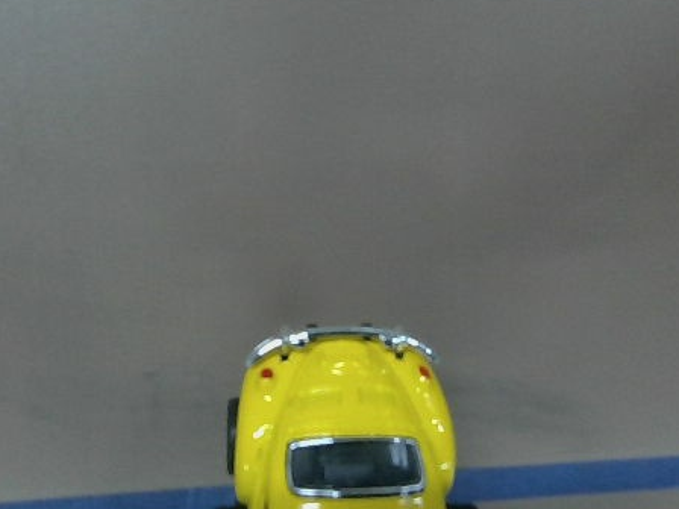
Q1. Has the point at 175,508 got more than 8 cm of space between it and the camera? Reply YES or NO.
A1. YES.

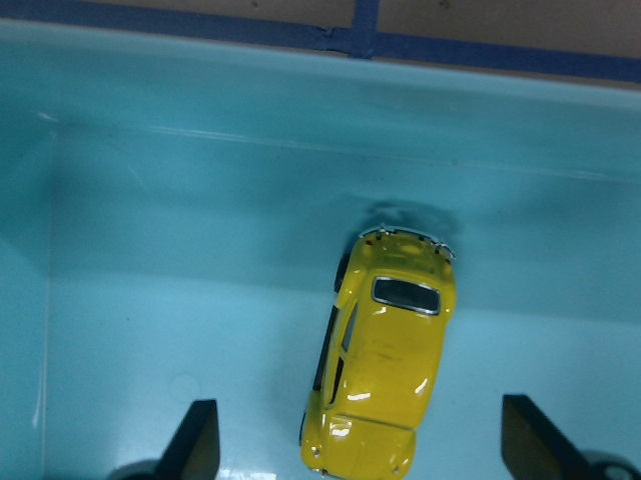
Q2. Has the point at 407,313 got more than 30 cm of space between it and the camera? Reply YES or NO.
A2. NO.

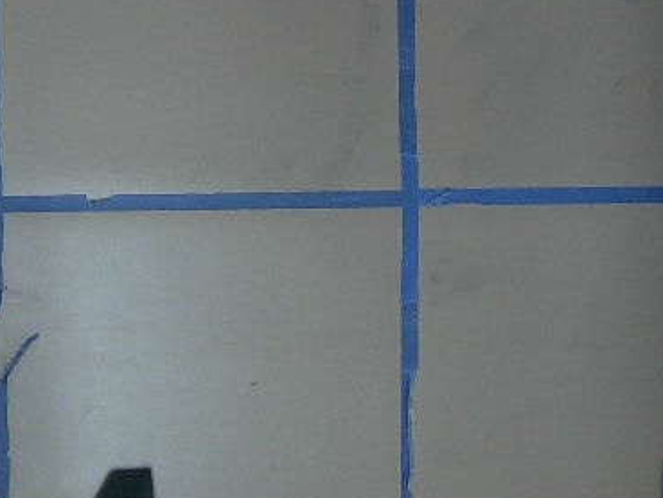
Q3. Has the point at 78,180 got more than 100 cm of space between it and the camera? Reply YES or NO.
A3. NO.

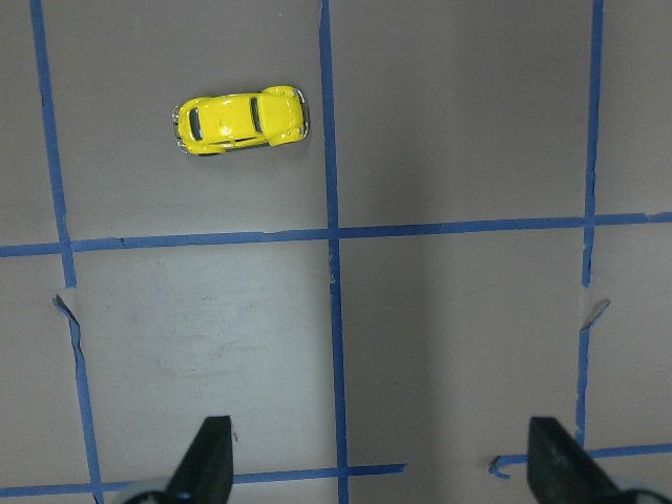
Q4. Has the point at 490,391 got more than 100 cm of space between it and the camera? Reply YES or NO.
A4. NO.

